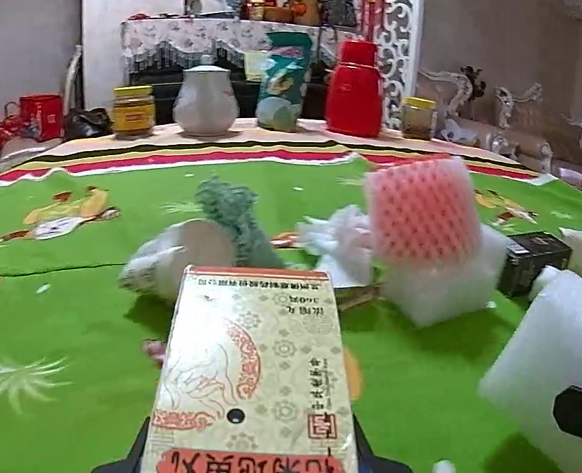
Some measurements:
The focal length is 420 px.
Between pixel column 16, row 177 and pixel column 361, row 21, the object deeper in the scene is pixel column 361, row 21.
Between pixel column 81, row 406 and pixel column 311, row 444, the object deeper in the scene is pixel column 81, row 406.
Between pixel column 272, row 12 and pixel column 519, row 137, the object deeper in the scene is pixel column 519, row 137.
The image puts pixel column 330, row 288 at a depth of 143 millimetres.
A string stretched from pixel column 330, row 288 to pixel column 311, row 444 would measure 60 millimetres.
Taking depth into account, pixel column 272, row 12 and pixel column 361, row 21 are 625 millimetres apart.
